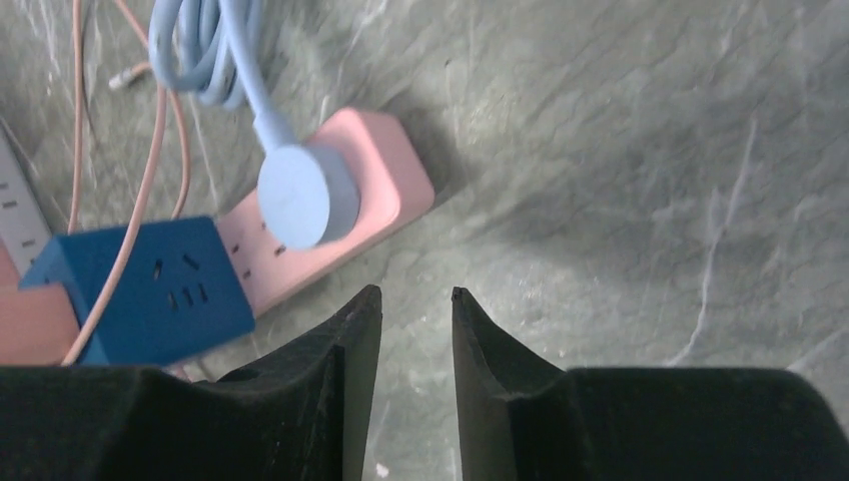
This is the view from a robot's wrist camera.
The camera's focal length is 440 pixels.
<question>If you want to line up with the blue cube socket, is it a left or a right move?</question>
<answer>Left</answer>
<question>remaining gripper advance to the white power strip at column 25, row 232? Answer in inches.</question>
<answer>5 in</answer>
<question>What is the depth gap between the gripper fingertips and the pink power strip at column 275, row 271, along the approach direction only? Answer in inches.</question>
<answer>1 in</answer>
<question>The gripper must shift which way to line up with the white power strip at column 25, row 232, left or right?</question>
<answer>Left</answer>
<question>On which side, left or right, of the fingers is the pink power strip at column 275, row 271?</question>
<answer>Left</answer>
